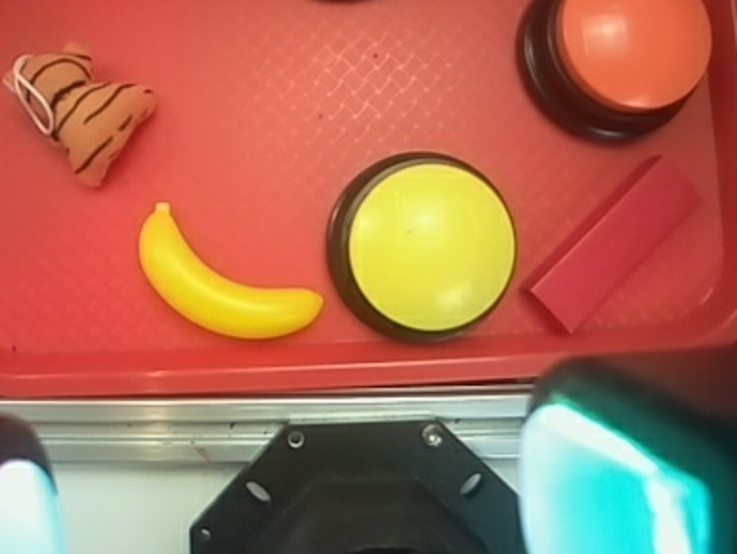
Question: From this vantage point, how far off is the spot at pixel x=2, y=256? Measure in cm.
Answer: 28.2 cm

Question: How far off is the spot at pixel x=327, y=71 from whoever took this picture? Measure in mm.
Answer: 299 mm

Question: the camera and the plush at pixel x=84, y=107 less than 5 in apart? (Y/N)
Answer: N

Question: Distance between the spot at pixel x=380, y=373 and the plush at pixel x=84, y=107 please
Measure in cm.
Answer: 17.6 cm

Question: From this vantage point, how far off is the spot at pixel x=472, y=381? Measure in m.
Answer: 0.301 m

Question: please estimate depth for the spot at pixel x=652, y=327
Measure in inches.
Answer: 12.6 in

